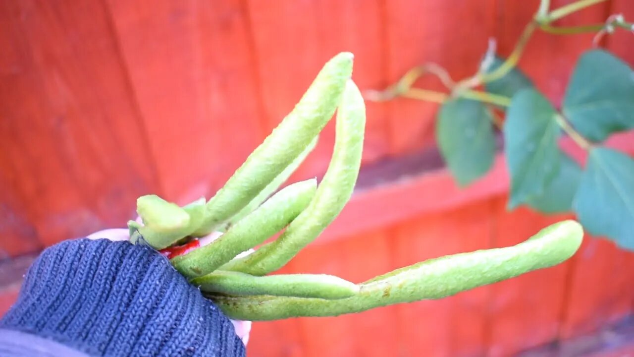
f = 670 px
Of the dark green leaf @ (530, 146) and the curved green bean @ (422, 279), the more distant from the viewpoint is the dark green leaf.
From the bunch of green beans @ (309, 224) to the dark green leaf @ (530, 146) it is 10 inches.
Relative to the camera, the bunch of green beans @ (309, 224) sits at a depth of 13 inches.
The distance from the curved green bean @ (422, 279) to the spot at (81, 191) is 14 inches.
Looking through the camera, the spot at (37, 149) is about 21 inches away.
